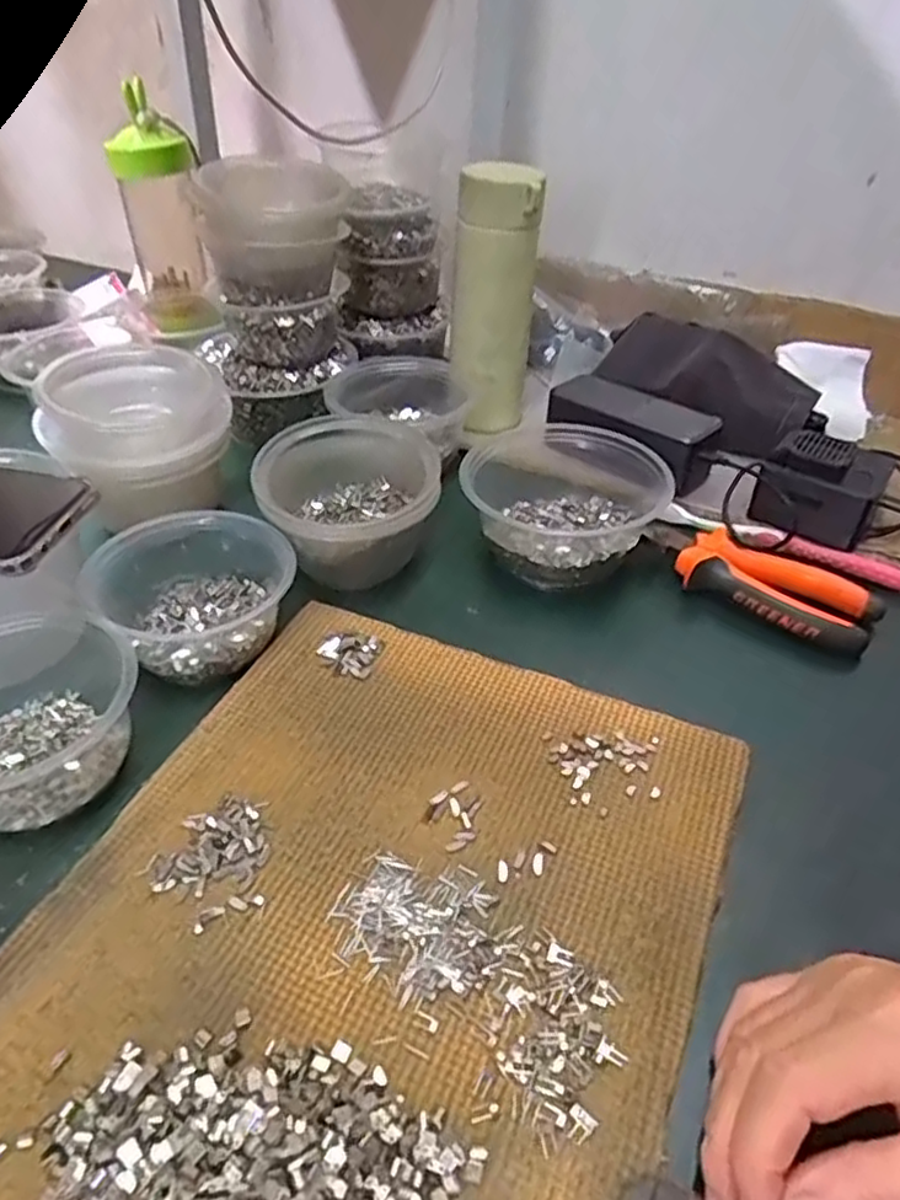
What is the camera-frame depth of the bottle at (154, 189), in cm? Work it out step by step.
Opposite edges: (131, 76), (195, 332)
Physical size across the line of sight ≈ 25.3 cm
Apparent size = √((195 − 131)² + (332 − 76)²) = 264 px
Focal length ≈ 780 px
Depth = focal length × physical size ÷ apparent size = 780 × 25.3 ÷ 264 = 74.8 cm
